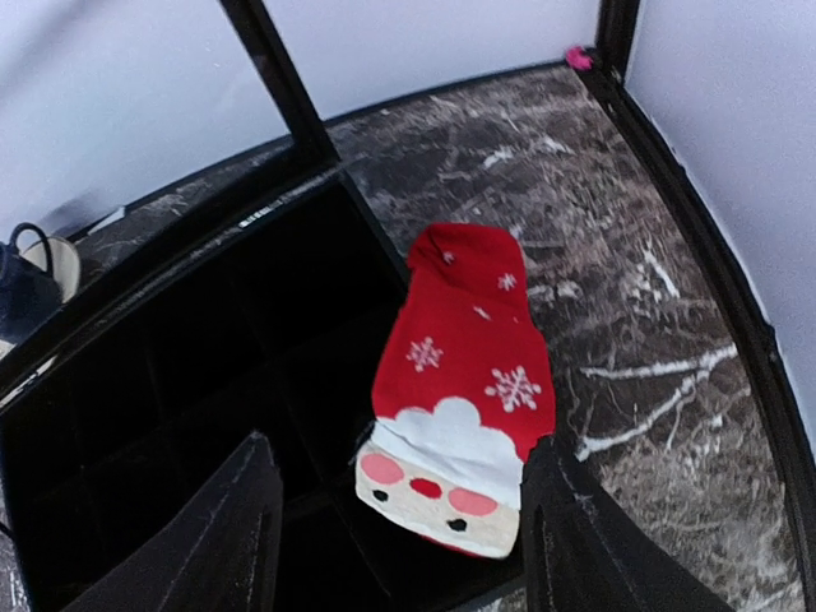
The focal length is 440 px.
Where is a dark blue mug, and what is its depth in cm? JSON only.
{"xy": [29, 290], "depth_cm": 32.0}
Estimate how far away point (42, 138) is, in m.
0.309
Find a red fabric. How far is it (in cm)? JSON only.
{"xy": [466, 305], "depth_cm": 21.0}
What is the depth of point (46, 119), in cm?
29.4
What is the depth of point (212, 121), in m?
0.362
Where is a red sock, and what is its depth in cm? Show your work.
Location: (463, 385)
Edge pixels: (381, 362), (553, 409)
Apparent span = sqrt((553 - 381)^2 + (409 - 362)^2) = 178 px
Physical span: about 8.0 cm
Distance from the camera = focal length * physical span / apparent span = 440 * 8.0 / 178 = 19.8 cm
